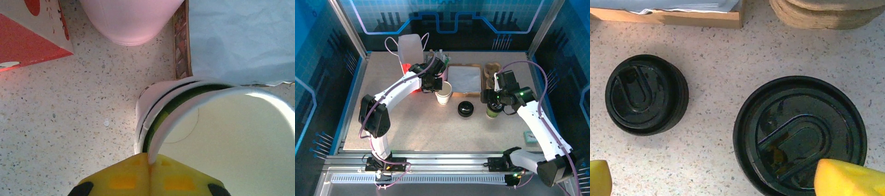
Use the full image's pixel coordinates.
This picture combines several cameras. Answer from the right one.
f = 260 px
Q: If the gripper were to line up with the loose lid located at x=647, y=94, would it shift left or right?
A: Left.
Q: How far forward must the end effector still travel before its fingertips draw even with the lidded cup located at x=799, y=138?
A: 2.4 in.
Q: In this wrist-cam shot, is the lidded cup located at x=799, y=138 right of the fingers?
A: Yes.
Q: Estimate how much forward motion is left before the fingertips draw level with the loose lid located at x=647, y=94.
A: 6.3 in.
